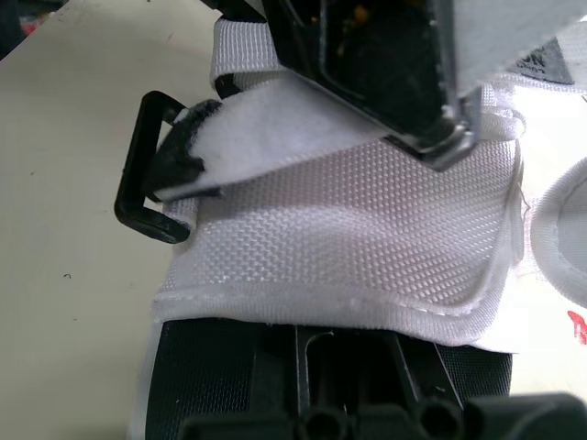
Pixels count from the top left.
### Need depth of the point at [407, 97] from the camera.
Roughly 6.8 cm from the viewpoint.

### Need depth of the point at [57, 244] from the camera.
Roughly 13.9 cm from the viewpoint.

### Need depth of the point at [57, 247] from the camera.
Roughly 13.9 cm from the viewpoint.

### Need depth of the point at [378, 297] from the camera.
Roughly 6.7 cm from the viewpoint.

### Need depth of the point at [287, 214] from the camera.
Roughly 7.1 cm from the viewpoint.

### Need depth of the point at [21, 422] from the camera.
Roughly 10.8 cm from the viewpoint.

